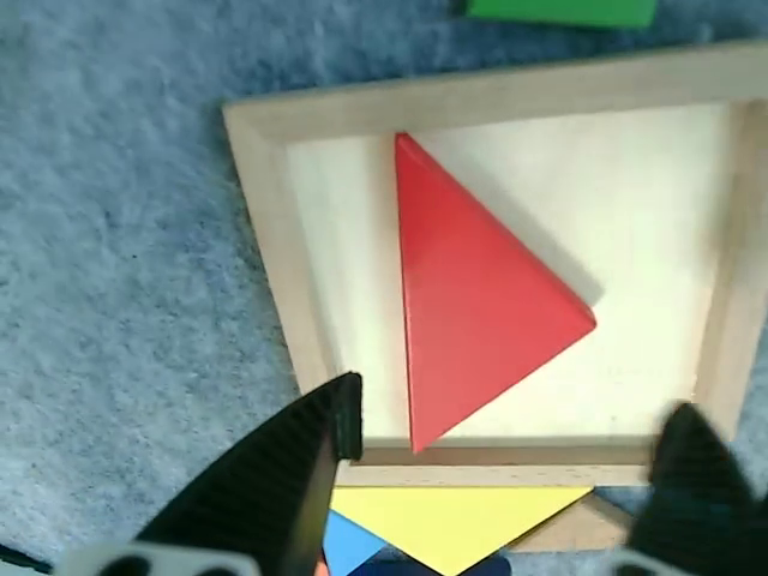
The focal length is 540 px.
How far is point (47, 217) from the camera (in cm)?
14.7
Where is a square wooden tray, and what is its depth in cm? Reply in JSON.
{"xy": [267, 229], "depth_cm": 13.3}
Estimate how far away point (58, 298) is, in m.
0.160
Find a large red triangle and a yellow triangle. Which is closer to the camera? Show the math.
Large red triangle: pixel (480, 301), depth ~ 13.7 cm
Yellow triangle: pixel (456, 517), depth ~ 18.0 cm
Depths: 13.7 < 18.0
Closer: large red triangle
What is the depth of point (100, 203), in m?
0.144
